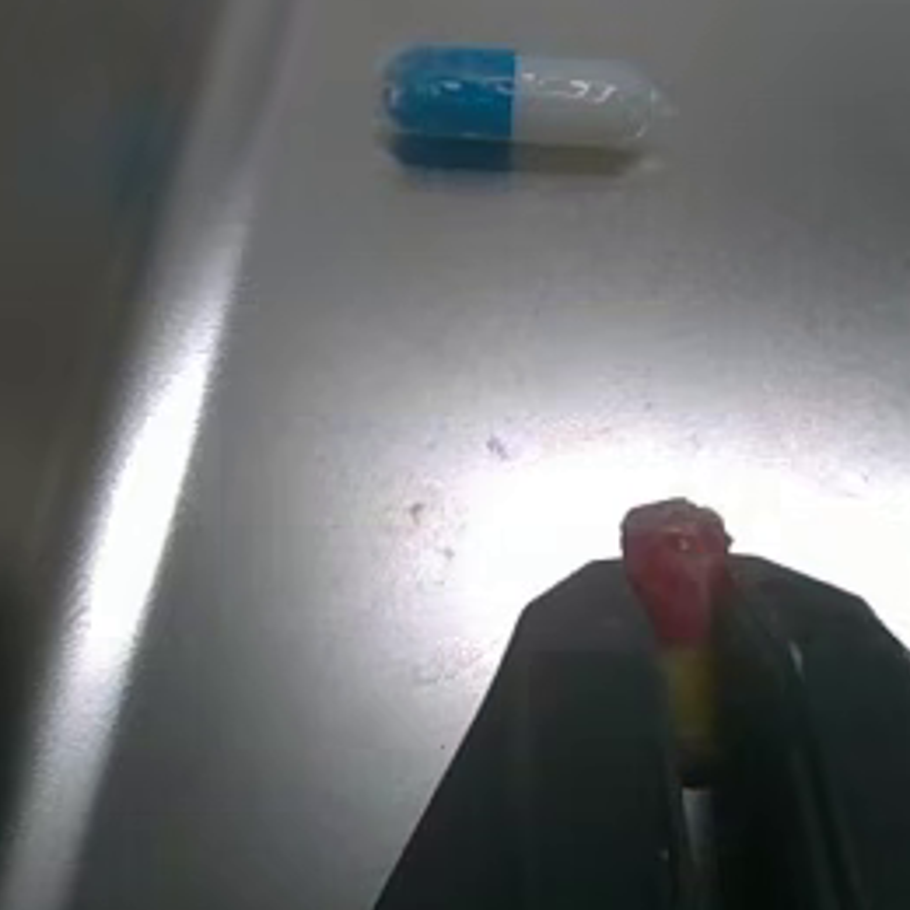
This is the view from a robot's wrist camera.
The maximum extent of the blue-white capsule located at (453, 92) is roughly 0.9 in.
